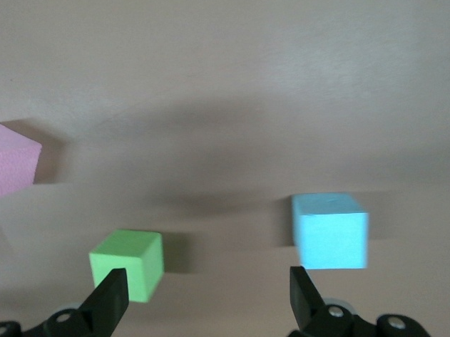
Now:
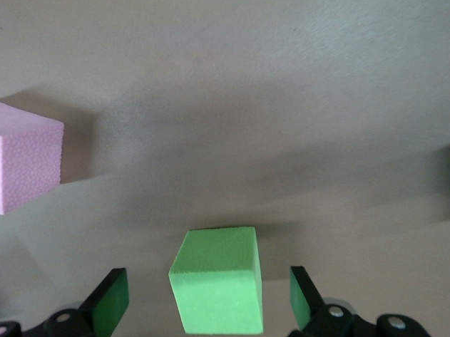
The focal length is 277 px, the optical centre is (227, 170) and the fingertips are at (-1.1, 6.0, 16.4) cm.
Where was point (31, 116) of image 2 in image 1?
[20, 137]
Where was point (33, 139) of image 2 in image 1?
[18, 154]
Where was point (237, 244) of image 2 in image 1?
[142, 242]
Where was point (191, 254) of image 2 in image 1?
[109, 244]
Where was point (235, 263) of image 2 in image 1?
[133, 252]
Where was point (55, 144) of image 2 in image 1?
[33, 158]
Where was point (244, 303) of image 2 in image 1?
[135, 280]
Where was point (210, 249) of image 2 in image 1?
[123, 242]
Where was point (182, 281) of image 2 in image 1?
[97, 259]
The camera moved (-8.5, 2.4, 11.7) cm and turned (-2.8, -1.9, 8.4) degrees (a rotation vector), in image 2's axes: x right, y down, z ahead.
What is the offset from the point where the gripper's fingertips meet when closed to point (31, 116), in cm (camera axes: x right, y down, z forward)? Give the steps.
Match in image 1: (20, 137)
Lens distortion: small
Corrected for the turn = (20, 137) rotated by (2.8, 1.9, -8.4) degrees = (30, 154)
Disparity in y = 154 - 116 = 38 px
Pixels from centre = 154 - 170 = -16 px
Depth = (focal length * move down - pixels from centre * move ahead) / disparity = (277 * 2.4 - (-16) * 11.7) / 38 = (664.8 - (-187.2)) / 38 = 852 / 38 = 22.4 cm
Right of the camera: about -16.1 cm
Down from the camera: about -4.4 cm
Offset = (right, down, depth) - fingertips = (-16.1, -4.4, 22.4) - (-1.1, 6.0, 16.4) = (-15.0, -10.4, 6.0) cm
Between the fingers? no
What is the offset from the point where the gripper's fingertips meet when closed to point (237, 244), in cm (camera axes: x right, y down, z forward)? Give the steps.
Match in image 1: (142, 242)
Lens distortion: small
Corrected for the turn = (142, 242) rotated by (2.8, 1.9, -8.4) degrees = (163, 238)
Disparity in x = 163 - 237 = -74 px
Pixels from centre = 163 - 227 = -64 px
Depth = (focal length * move right - pixels from centre * move ahead) / disparity = (277 * (-8.5) - (-64) * 11.7) / (-74) = (-2354.5 - (-748.8)) / (-74) = -1605.7 / (-74) = 21.7 cm
Right of the camera = (x - centre x) * depth / focal length = (237 - 227) * 21.7 / 277 = 0.8 cm
Down from the camera = (y - centre y) * depth / focal length = (244 - 170) * 21.7 / 277 = 5.8 cm
Offset = (right, down, depth) - fingertips = (0.8, 5.8, 21.7) - (-1.1, 6.0, 16.4) = (1.9, -0.2, 5.3) cm
Between the fingers? no
